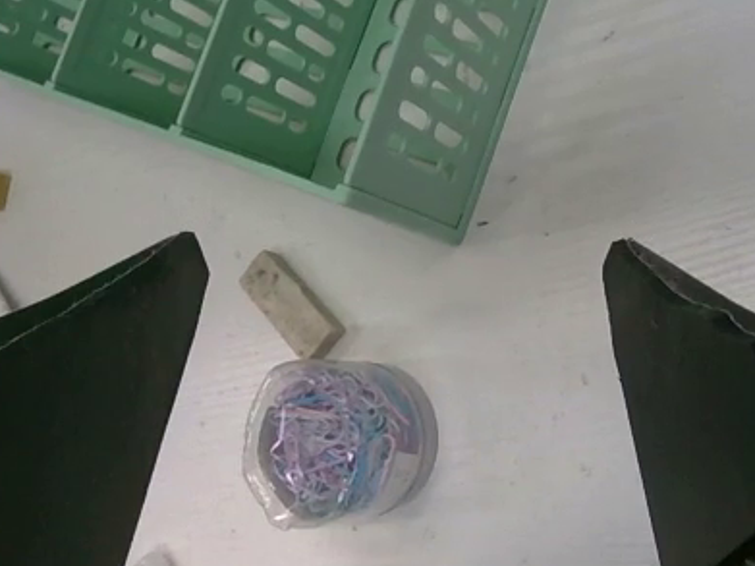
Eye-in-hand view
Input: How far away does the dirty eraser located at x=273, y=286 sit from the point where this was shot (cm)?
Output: Approx. 33.8 centimetres
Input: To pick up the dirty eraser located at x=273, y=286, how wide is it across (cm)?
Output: Approx. 2.2 centimetres
